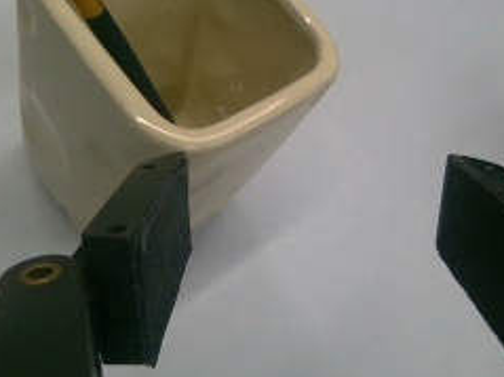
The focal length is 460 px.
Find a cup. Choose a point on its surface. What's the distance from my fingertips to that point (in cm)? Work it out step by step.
Where the fingertips would meet: at (311, 191), depth ≈ 11.2 cm
Cup: at (230, 41), depth ≈ 19.0 cm
Ahead = object depth - fingertip depth = 19.0 - 11.2 = 7.8 cm
Right of the fingertips ≈ -2.6 cm
Down from the fingertips ≈ -6.1 cm
Straight-line distance = √(ahead² + right² + down²) = √(7.8² + (-2.6)² + (-6.1)²) = 10.2 cm
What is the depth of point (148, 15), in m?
0.184
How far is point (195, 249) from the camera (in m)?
0.221
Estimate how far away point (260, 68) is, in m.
0.185
